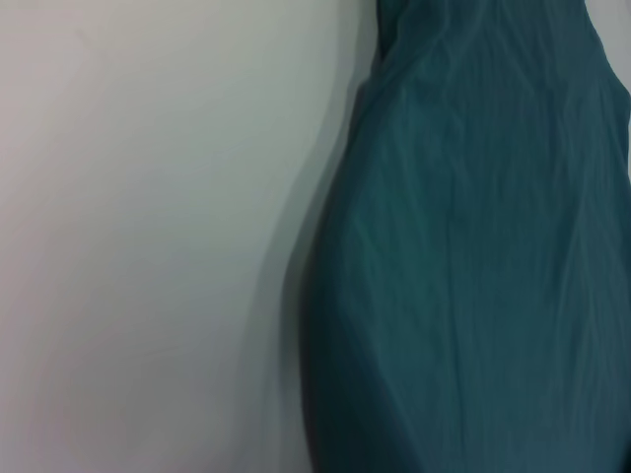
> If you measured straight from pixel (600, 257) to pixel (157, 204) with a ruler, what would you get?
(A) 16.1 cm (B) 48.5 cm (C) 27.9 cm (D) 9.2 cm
B
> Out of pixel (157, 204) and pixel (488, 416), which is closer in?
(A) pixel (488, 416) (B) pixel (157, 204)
B
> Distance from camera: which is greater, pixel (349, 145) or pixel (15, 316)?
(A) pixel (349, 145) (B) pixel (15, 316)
A
